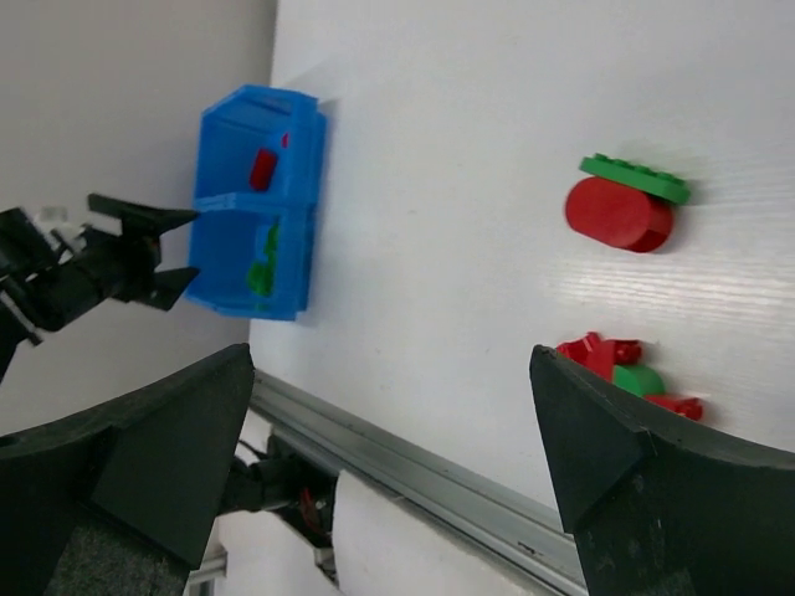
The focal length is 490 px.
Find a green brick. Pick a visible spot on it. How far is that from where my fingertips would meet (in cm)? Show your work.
Where the fingertips would meet: at (389, 357), depth ≈ 14.9 cm
Green brick: at (663, 185), depth ≈ 28.5 cm
Forward = object depth − fingertip depth = 28.5 − 14.9 = 13.6 cm
Right of the fingertips ≈ 15.7 cm
Down from the fingertips ≈ -8.3 cm
Total distance = √(forward² + right² + down²) = √(13.6² + 15.7² + (-8.3)²) = 22.4 cm
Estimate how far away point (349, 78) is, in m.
0.64
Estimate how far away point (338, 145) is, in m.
0.65
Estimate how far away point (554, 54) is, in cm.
38.7
